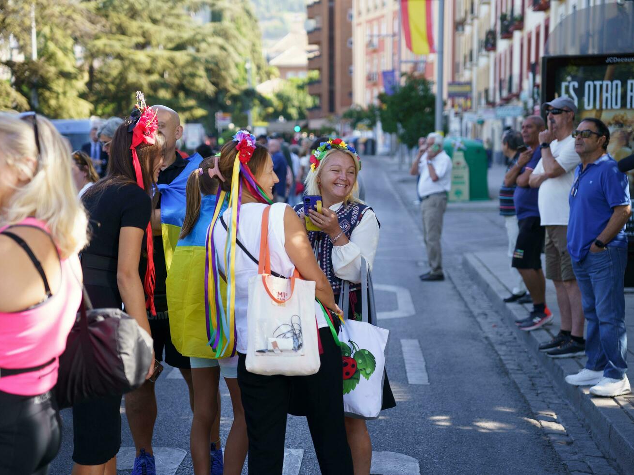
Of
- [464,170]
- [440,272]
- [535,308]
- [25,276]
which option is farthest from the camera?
[464,170]

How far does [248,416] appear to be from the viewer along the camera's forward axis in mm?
3416

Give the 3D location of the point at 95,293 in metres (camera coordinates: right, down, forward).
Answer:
(-0.95, 0.24, 3.58)

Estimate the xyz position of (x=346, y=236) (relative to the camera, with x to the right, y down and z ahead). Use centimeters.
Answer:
(14, 0, 396)

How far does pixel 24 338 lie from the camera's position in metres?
2.36

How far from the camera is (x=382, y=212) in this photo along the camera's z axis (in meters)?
22.7

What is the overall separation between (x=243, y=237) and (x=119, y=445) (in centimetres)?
108

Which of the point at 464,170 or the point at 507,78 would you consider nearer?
the point at 464,170

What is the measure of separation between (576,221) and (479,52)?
148 feet

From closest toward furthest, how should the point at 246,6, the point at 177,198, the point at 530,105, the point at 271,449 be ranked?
the point at 271,449, the point at 177,198, the point at 530,105, the point at 246,6

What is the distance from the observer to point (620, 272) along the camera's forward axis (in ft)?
18.4

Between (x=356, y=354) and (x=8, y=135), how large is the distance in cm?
183

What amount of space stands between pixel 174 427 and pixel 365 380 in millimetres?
2188

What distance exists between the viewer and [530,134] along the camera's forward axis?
8.20 meters

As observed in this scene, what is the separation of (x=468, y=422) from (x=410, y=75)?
104 ft

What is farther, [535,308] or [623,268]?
[535,308]

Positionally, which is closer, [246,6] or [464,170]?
[464,170]

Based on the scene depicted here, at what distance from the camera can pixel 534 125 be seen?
26.7ft

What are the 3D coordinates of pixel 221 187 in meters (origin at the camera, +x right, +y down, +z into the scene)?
(-0.41, -0.22, 3.60)

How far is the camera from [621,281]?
5575 millimetres

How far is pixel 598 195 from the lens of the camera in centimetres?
554

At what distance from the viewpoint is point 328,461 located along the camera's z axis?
346 cm

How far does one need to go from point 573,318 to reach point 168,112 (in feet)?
12.8
